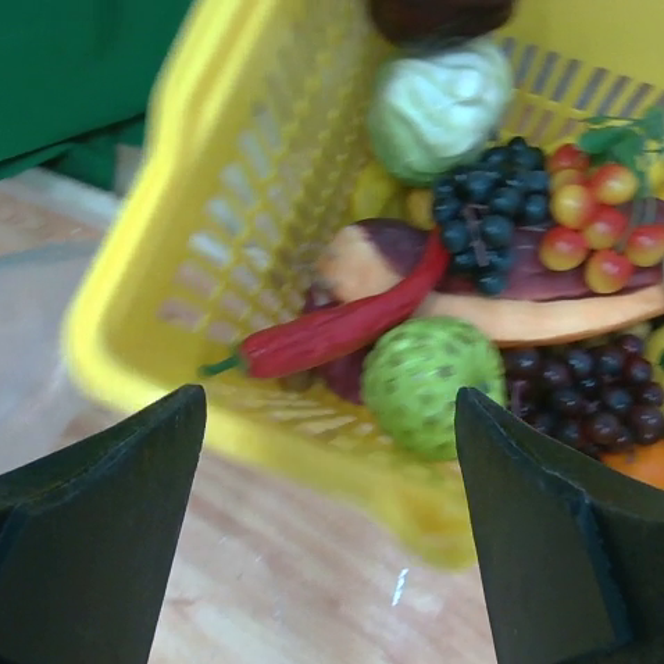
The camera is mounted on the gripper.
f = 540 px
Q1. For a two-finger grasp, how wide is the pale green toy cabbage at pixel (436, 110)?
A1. 6.3 centimeters

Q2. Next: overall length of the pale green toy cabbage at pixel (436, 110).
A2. 9.0 centimeters

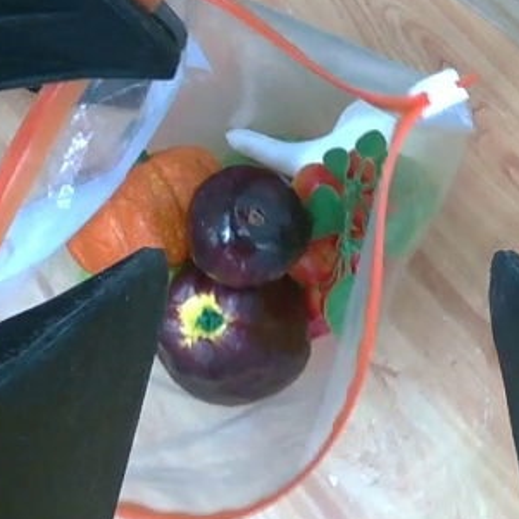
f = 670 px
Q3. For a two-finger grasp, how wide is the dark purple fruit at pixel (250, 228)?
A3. 4.9 centimeters

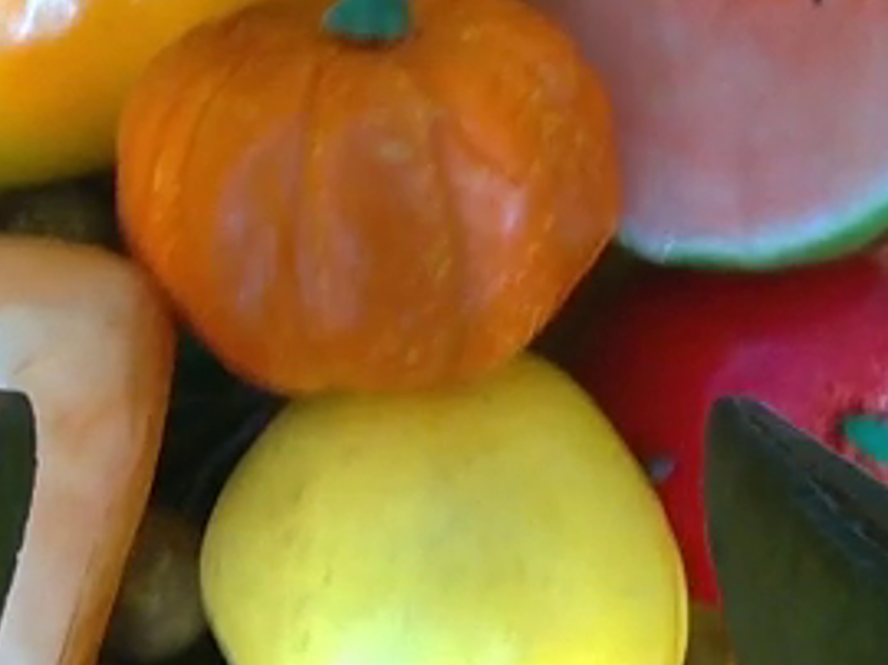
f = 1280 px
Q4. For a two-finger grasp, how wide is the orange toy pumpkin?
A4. 6.9 centimeters

